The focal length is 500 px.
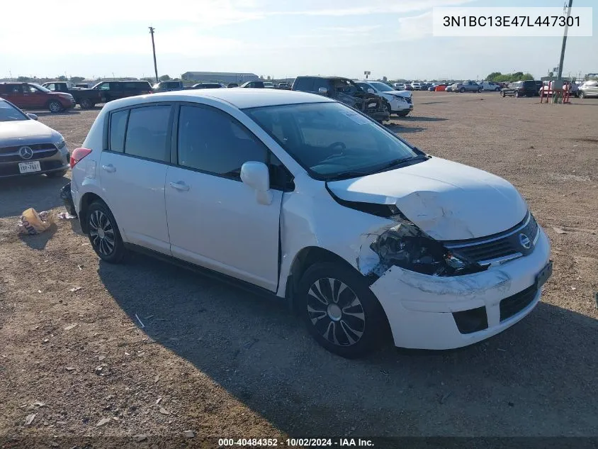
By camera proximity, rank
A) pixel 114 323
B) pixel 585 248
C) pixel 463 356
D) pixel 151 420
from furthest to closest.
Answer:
1. pixel 585 248
2. pixel 114 323
3. pixel 463 356
4. pixel 151 420

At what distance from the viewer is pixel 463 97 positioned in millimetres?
50237

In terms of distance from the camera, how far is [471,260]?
306cm

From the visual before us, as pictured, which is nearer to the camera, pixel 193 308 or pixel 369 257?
pixel 369 257

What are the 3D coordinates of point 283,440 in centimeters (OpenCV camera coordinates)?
(-9, 123, 282)

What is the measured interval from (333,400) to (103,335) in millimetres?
2009

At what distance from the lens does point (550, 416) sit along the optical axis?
9.60 ft

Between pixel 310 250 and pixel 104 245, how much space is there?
2.89 m

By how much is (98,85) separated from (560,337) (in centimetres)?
3412

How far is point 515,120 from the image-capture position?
20.9m

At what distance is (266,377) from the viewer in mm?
3397

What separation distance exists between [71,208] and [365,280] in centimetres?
511

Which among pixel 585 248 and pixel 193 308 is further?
pixel 585 248

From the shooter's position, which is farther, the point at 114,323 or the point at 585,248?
the point at 585,248

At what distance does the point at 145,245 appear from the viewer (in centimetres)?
481

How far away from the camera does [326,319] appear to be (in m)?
3.52

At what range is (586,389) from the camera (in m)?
3.15

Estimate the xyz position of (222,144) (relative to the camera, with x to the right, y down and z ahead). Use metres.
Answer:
(-0.62, -0.66, 4.06)

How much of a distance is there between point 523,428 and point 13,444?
294 cm

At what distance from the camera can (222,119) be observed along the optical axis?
4.08 m

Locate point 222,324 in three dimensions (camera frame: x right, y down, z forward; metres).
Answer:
(-0.63, 0.83, 4.12)

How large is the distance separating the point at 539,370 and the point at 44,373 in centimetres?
344

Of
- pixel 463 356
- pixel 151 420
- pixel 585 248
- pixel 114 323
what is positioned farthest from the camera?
pixel 585 248
